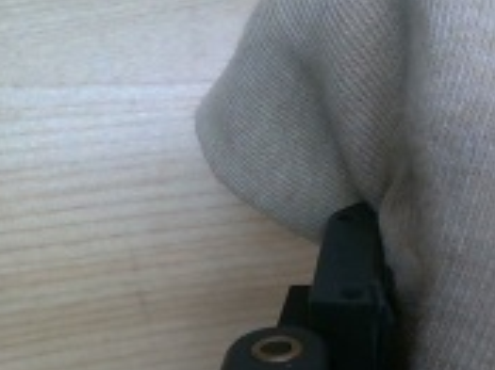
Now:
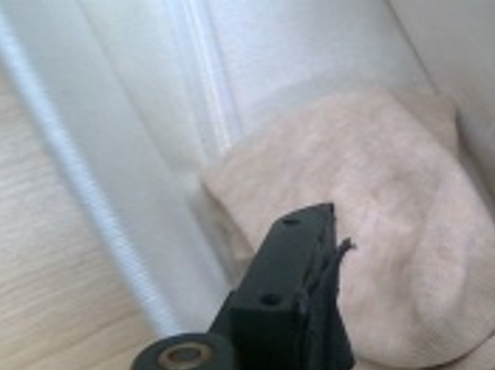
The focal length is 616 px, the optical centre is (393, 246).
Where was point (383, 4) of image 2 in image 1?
out of view
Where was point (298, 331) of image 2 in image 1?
on the gripper
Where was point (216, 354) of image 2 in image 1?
on the gripper
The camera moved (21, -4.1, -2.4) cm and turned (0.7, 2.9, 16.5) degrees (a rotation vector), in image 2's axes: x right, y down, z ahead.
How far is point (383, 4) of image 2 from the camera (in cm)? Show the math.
Match in image 1: out of view, so can't triangulate
Estimated depth: about 21.6 cm
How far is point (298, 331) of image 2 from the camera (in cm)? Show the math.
Match in image 1: it moves with the camera, so can't triangulate
Estimated depth: about 7.8 cm
